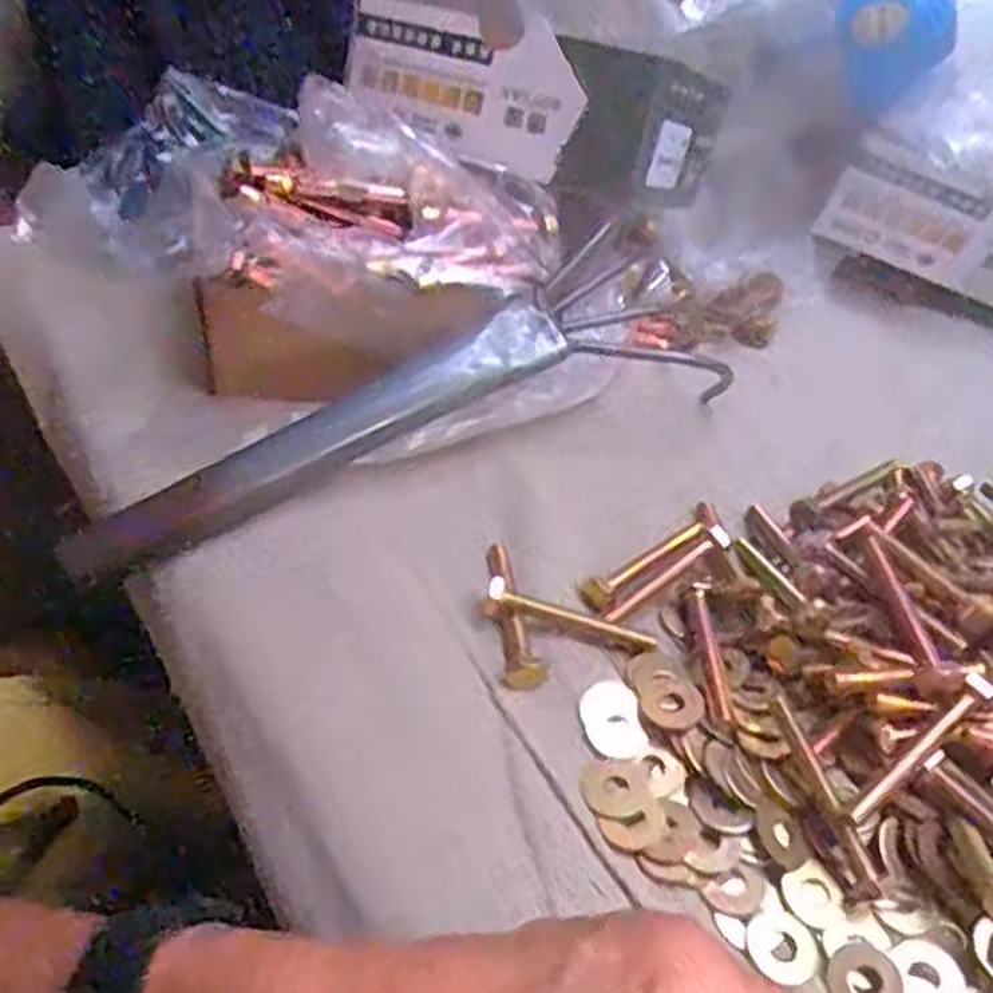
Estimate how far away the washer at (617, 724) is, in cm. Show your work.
Edges: (615, 679), (615, 760)
Real span ~ 2.8 cm
Span in pixels = 760 - 679 = 81 px
Focal length ~ 920 px
Depth = focal length * real span / span in pixels = 920 * 2.8 / 81 = 31.8 cm
